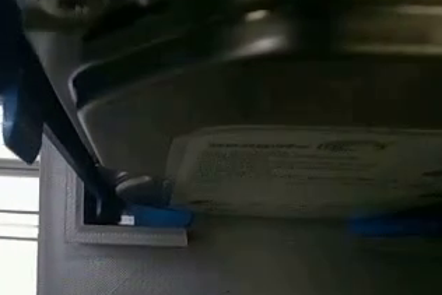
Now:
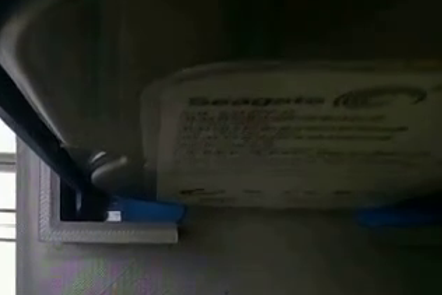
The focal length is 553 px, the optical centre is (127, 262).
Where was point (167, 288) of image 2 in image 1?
[174, 286]
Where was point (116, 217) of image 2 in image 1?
[130, 221]
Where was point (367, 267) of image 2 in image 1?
[355, 271]
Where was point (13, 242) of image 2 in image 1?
[34, 241]
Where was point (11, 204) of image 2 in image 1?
[34, 207]
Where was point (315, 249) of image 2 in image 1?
[309, 254]
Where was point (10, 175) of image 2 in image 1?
[33, 180]
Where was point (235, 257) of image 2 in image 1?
[237, 260]
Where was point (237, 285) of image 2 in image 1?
[237, 285]
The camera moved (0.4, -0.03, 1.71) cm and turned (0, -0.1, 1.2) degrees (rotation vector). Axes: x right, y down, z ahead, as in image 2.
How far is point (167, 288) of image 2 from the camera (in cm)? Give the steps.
Match in image 1: (174, 286)
Lens distortion: small
With the camera's turn undone = (174, 286) rotated by (0, 0.1, -1.2) degrees = (175, 285)
Disparity in x = 175 - 167 = 8 px, too small to triangulate
Estimated depth ≈ 16.6 cm
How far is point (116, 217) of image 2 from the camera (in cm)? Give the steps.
Match in image 1: (130, 221)
Lens distortion: small
With the camera's turn undone = (130, 221) rotated by (0, 0.1, -1.2) degrees = (130, 221)
Disparity in x = 130 - 116 = 14 px
Pixels from centre = 130 - 127 = 3 px
Depth = (focal length · move right - pixels from centre · move ahead) / disparity = (553 · 0.4 - 3 · 1.71) / 14 = (221.2 - 5.13) / 14 = 216.07 / 14 = 15.4 cm
